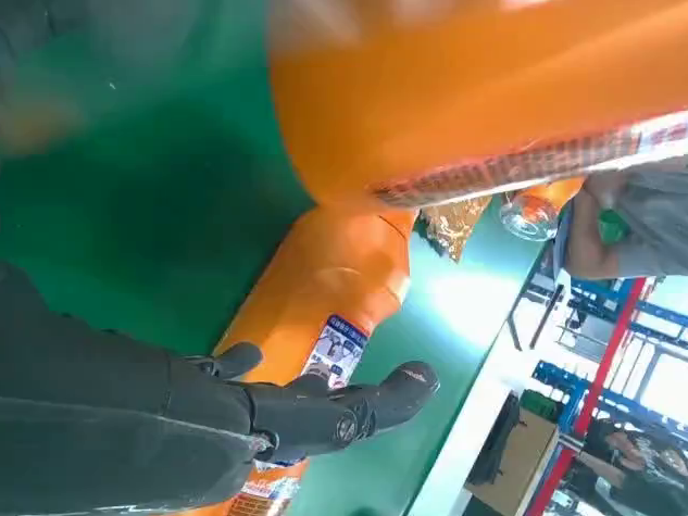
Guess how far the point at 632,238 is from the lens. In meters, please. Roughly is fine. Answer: Approx. 0.95 m.
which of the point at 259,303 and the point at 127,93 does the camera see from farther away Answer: The point at 259,303.
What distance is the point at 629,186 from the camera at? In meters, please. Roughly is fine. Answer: Approx. 0.86 m.
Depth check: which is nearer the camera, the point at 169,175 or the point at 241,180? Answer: The point at 169,175.
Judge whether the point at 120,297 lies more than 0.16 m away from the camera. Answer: Yes.
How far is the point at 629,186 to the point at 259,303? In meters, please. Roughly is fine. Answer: Approx. 0.84 m.
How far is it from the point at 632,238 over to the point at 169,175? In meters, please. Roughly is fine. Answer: Approx. 0.98 m.
